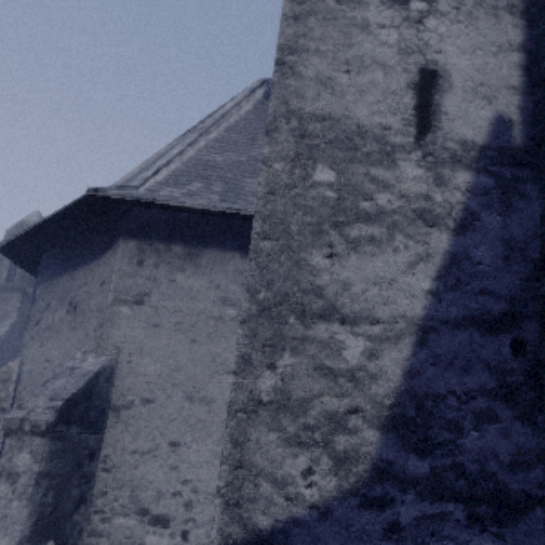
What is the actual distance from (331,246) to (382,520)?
2149 millimetres

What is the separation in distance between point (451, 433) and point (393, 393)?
54 centimetres

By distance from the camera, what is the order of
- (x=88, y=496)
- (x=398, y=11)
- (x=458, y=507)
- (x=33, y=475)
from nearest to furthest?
(x=458, y=507) → (x=398, y=11) → (x=33, y=475) → (x=88, y=496)

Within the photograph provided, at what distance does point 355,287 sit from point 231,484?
174 cm

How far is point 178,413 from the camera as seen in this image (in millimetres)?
8411

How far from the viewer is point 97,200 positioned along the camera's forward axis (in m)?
9.05

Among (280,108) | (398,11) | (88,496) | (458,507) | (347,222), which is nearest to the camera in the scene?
(458,507)

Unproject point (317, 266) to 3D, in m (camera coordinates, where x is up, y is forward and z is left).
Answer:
(0.04, 4.68, -0.38)

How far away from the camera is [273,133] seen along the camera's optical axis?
509 centimetres

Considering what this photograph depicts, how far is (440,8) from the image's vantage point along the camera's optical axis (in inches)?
220

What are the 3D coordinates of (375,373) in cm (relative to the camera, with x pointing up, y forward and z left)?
(-79, 439, -81)

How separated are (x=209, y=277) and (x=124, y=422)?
7.81 feet

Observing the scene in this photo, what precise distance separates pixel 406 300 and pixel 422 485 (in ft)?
4.72

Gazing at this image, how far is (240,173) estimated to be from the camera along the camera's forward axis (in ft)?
33.1

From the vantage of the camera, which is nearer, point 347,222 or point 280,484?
point 280,484

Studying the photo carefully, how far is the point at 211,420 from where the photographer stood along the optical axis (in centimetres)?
837

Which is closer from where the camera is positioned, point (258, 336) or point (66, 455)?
point (258, 336)

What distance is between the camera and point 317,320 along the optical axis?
4532mm

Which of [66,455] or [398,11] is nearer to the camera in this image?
[398,11]

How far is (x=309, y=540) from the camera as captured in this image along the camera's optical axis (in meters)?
3.99

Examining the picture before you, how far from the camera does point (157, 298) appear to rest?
894 cm

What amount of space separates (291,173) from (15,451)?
5.14m

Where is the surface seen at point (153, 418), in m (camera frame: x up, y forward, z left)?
(-2.07, 8.40, 1.59)
